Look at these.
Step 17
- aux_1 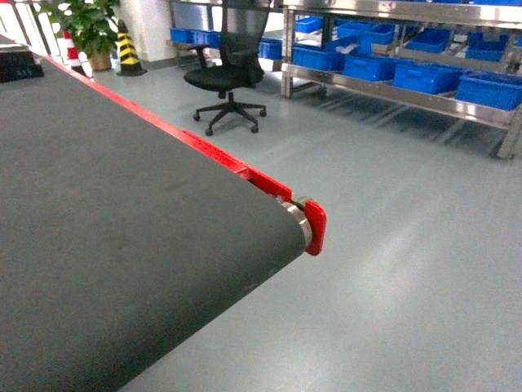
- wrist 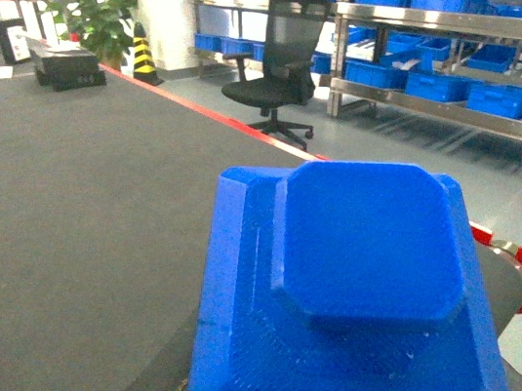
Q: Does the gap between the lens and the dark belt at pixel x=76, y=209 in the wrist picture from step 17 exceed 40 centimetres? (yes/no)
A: Yes.
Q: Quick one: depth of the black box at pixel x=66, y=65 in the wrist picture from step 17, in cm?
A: Roughly 106.1 centimetres.
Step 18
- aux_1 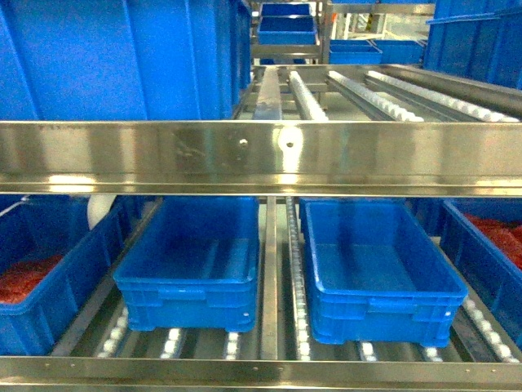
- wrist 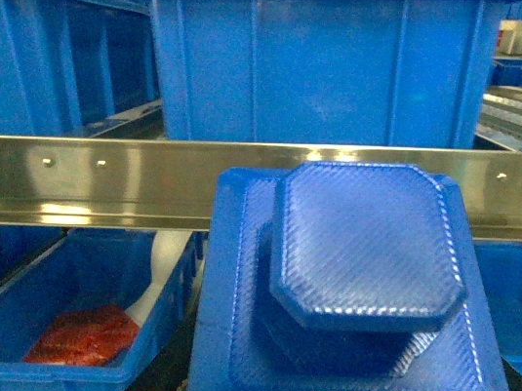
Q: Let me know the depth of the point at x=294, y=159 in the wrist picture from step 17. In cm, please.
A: It's about 71.4 centimetres away.
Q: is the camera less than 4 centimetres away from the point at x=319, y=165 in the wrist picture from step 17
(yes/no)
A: No.
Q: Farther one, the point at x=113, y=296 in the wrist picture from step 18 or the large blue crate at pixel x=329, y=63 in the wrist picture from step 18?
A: Farther: the point at x=113, y=296 in the wrist picture from step 18
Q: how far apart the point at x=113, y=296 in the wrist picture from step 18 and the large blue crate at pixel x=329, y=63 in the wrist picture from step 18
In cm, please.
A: Roughly 94.2 centimetres.
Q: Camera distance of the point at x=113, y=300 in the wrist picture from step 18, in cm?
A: Its depth is about 107.6 centimetres.
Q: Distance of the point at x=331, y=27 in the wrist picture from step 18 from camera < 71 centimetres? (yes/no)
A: Yes.
